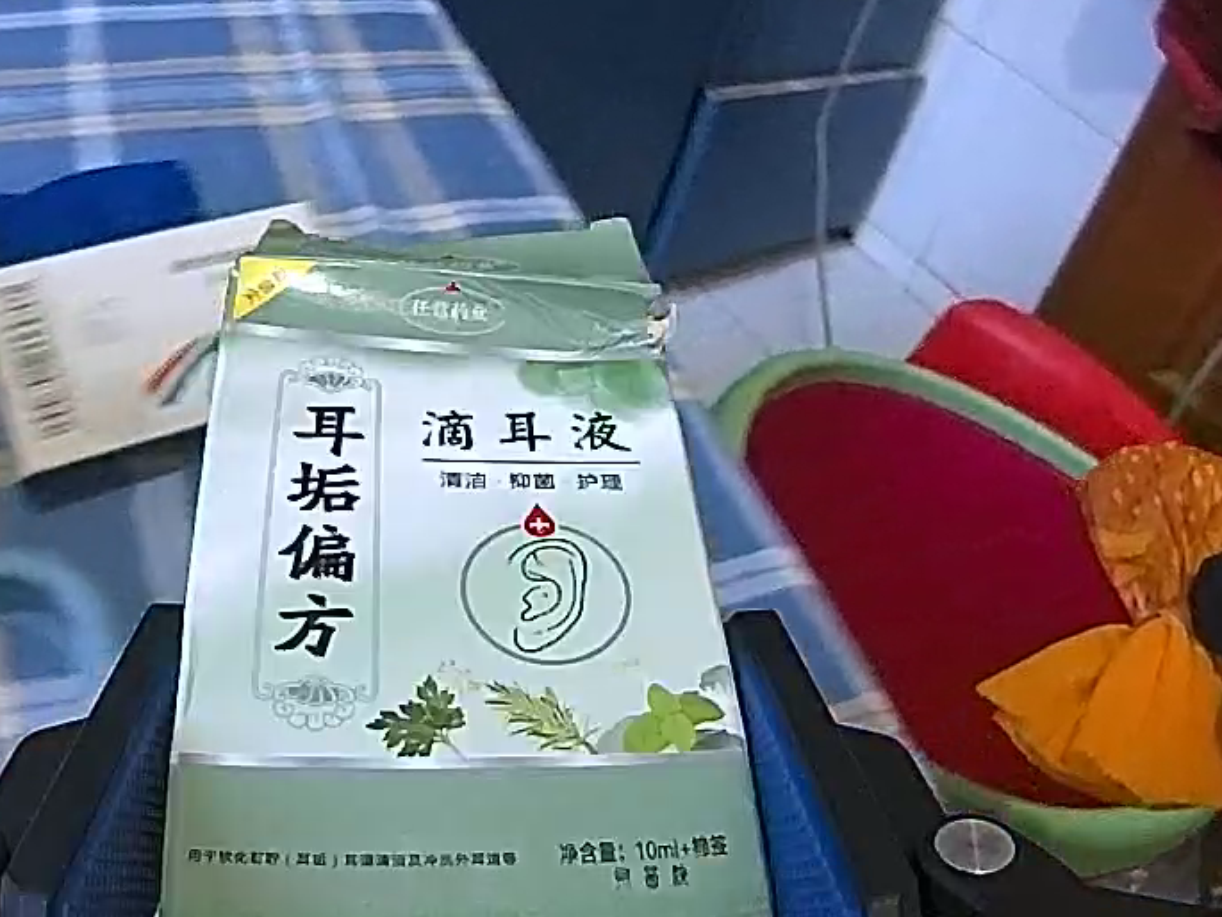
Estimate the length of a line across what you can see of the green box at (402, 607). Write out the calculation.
Actual size ≈ 5.6 cm
Opposite edges: (184, 607), (719, 607)
Size in the image = 719 − 184 = 535 px
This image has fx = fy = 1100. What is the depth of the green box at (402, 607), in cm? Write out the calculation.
Depth = focal length × actual size ÷ size in the image = 1100 × 5.6 ÷ 535 = 11.5 cm
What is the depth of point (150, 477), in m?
0.264
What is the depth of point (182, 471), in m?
0.267
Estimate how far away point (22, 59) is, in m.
0.394
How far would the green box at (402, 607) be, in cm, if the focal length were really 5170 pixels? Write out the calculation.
Depth = focal length × actual size ÷ size in the image = 5170 × 5.6 ÷ 535 = 54.1 cm
